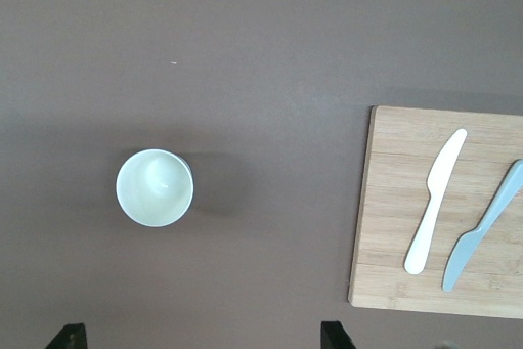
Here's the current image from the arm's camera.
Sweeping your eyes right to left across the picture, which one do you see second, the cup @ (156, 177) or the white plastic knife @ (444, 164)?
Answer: The cup
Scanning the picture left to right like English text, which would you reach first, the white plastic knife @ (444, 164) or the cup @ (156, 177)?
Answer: The cup
